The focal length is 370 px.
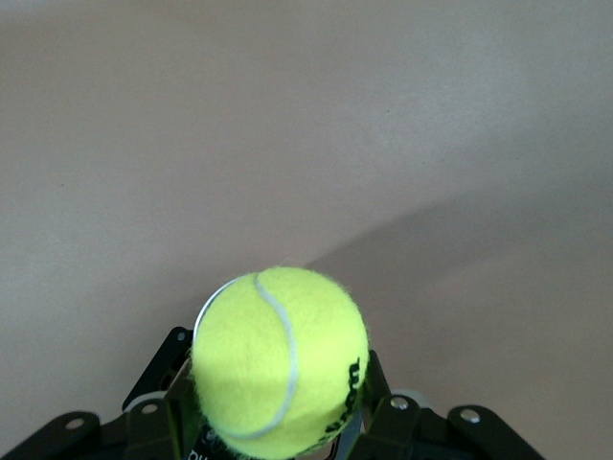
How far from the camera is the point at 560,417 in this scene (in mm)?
402

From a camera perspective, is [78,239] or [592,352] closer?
[78,239]

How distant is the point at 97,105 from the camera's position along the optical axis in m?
0.37

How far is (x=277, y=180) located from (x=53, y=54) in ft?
0.82

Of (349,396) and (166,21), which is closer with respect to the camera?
(349,396)

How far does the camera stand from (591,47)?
371 mm

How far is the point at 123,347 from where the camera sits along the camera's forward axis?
0.38 m

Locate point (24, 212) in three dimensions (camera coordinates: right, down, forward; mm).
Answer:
(-287, -19, 370)

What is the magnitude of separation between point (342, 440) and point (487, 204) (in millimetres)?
292

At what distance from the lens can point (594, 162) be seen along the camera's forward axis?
0.38 meters

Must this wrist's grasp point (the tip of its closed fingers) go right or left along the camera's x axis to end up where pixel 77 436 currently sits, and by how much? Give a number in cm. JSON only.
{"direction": "left", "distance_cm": 5.1}

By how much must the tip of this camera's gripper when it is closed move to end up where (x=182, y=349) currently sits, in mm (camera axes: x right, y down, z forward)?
(-75, 21, 88)

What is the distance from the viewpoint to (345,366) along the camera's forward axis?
12.6cm

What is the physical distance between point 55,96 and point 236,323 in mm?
364

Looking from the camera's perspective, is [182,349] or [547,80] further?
[547,80]

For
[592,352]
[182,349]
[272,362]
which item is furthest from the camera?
[592,352]

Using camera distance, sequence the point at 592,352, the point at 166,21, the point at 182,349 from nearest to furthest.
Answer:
the point at 182,349 < the point at 166,21 < the point at 592,352

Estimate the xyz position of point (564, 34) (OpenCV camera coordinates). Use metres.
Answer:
(0.257, -0.198, 0.369)

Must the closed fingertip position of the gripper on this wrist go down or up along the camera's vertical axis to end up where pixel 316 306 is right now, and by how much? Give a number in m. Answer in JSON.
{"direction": "up", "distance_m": 0.033}

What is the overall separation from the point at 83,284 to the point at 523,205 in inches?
18.15

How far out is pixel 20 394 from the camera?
1.263 feet

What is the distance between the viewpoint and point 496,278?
1.276 ft

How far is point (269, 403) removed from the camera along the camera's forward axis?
119mm

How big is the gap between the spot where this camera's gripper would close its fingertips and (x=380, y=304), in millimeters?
242

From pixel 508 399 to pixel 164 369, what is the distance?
0.36 meters

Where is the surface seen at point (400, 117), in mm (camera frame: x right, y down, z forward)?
(93, -115, 374)

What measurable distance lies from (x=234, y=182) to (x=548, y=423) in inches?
16.81
